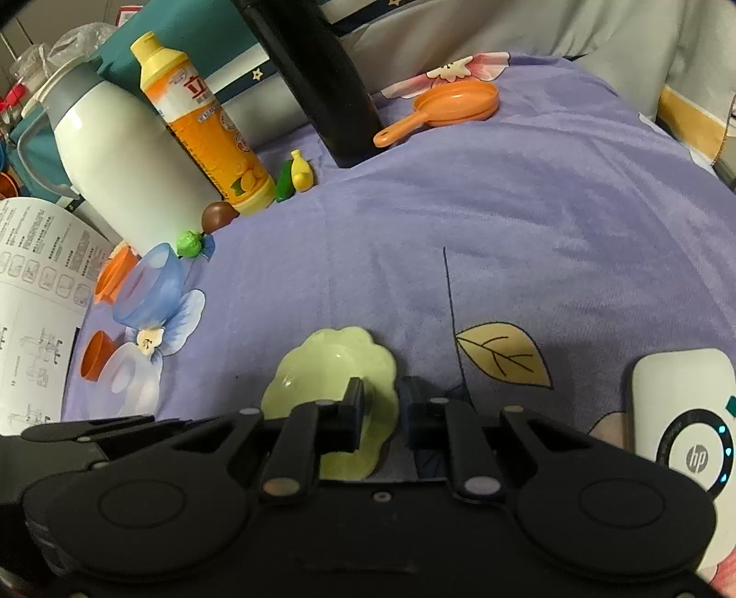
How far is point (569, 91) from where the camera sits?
0.899 feet

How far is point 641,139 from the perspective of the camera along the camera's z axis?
20.0 cm

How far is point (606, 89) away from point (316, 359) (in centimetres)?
40.2

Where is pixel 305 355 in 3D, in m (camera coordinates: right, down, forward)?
(-0.042, 0.028, 0.183)

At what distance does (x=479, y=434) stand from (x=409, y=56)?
1.344 ft

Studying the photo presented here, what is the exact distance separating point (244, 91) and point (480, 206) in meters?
0.333

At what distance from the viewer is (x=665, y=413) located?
0.098 meters

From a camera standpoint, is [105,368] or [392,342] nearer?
[392,342]

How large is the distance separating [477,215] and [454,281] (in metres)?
0.056

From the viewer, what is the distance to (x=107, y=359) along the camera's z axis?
29.7cm

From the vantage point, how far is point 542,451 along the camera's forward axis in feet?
0.205

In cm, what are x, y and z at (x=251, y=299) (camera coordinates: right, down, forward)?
(-10.8, -0.3, 27.0)

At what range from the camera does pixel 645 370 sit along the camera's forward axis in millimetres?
113

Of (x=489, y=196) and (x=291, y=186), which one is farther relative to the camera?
(x=291, y=186)

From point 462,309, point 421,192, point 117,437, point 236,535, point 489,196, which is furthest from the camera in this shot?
point 421,192

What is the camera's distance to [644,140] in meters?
0.199

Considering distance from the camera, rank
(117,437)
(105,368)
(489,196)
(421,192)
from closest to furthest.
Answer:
1. (117,437)
2. (489,196)
3. (421,192)
4. (105,368)

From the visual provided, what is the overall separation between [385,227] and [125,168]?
0.317 metres

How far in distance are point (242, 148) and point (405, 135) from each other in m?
0.168

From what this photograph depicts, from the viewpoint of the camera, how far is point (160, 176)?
32.7 cm

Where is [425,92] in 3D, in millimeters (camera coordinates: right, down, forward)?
(50, -239, 332)

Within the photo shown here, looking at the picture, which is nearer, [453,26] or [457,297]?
[457,297]

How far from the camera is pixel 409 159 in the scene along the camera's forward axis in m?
0.287
